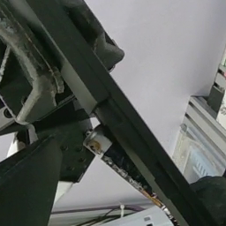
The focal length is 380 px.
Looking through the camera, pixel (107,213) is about 90.1 cm away.
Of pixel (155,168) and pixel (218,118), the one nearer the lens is pixel (155,168).
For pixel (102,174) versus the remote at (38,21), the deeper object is pixel (102,174).
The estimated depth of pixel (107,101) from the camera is 12.3 cm.
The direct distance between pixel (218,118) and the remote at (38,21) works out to 64.1 cm.
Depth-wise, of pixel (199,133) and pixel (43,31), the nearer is pixel (43,31).
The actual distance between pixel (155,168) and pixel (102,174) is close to 73.6 cm.
